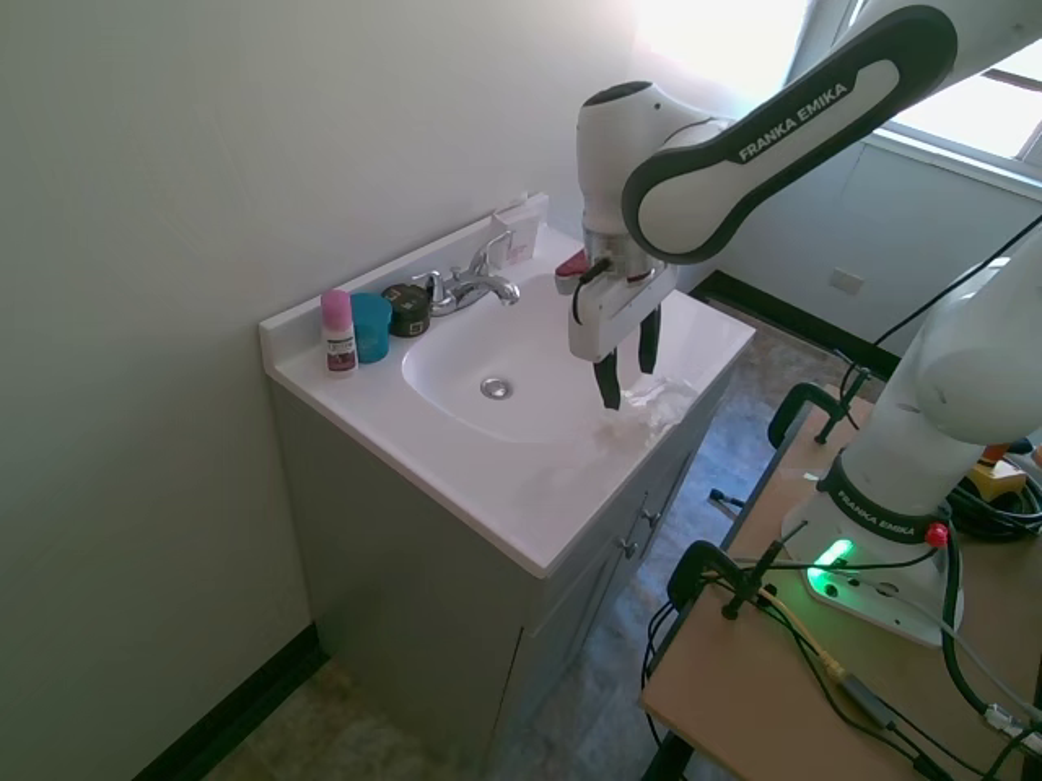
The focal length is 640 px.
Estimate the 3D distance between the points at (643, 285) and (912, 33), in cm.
34.7
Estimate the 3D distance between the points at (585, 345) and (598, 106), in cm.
23.2
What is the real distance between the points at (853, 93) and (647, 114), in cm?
18.8
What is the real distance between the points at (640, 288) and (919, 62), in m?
0.338
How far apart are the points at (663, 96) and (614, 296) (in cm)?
19.5
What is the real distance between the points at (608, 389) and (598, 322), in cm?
12.1
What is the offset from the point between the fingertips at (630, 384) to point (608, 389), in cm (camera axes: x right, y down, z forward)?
-3.5, 0.6, -4.7
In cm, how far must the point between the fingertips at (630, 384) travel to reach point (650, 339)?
6.2
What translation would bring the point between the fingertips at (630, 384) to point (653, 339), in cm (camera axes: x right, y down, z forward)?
2.7, -5.7, -0.7
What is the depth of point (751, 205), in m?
0.511
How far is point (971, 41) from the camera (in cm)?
43.5
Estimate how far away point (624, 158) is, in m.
0.606
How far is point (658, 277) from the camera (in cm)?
74.9
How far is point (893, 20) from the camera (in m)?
0.432
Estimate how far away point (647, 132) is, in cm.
59.8
